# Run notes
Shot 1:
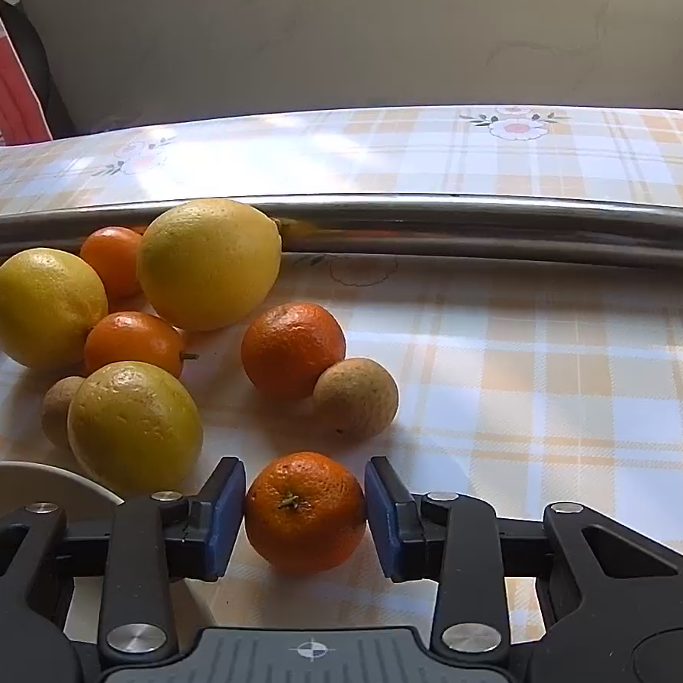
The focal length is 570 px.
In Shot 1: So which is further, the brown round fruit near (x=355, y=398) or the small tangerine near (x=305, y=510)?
The brown round fruit

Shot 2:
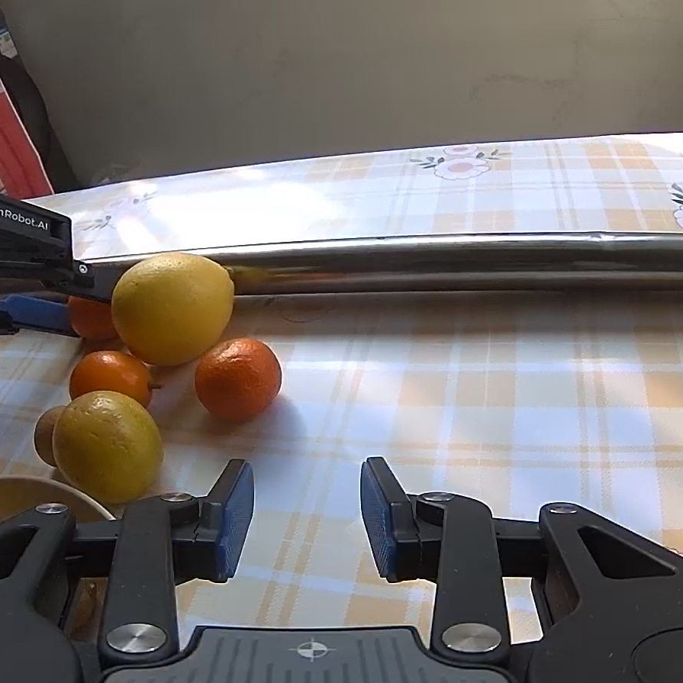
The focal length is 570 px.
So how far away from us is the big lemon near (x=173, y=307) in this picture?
26.3 cm

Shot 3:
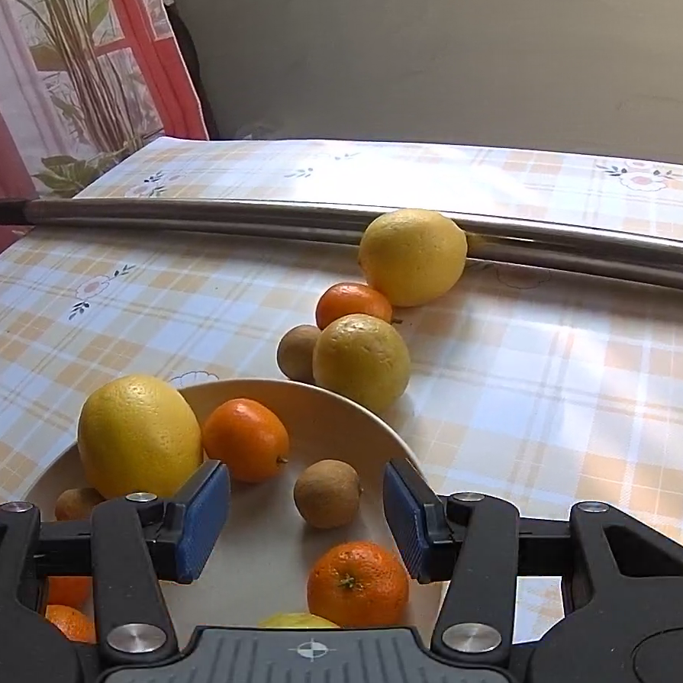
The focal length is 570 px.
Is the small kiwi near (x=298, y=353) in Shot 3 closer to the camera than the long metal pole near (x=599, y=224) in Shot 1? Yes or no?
No

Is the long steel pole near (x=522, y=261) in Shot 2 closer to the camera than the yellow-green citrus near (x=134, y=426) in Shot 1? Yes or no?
No

